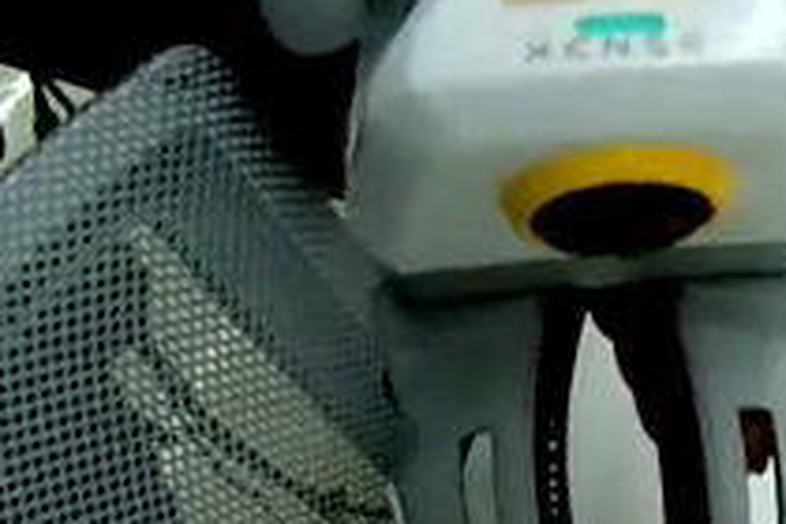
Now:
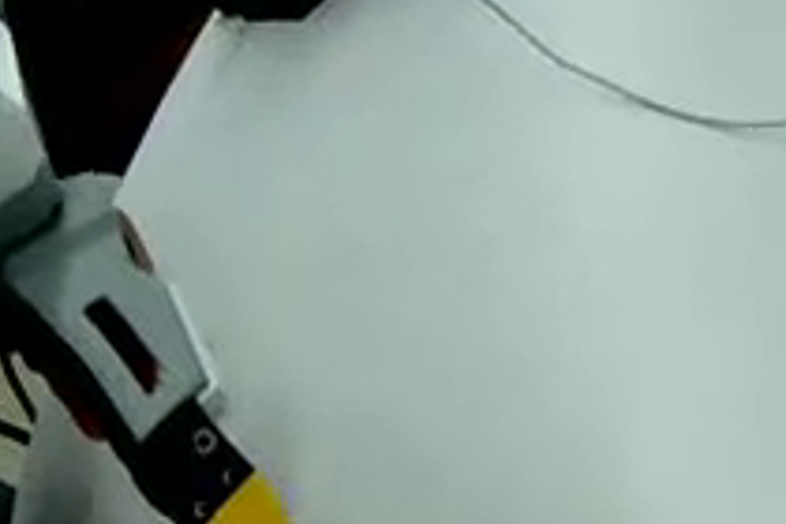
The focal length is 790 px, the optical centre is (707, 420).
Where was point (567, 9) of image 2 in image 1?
out of view
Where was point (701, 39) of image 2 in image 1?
out of view
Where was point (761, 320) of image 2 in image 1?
out of view
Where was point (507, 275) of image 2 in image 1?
out of view
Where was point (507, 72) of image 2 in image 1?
out of view
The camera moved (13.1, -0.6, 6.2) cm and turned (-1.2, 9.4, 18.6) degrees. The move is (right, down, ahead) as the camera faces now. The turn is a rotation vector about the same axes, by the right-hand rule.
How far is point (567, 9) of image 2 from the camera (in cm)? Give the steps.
Match in image 1: out of view, so can't triangulate
Estimated depth ≈ 36.7 cm
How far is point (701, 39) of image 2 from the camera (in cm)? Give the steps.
Match in image 1: out of view, so can't triangulate
Estimated depth ≈ 35.4 cm
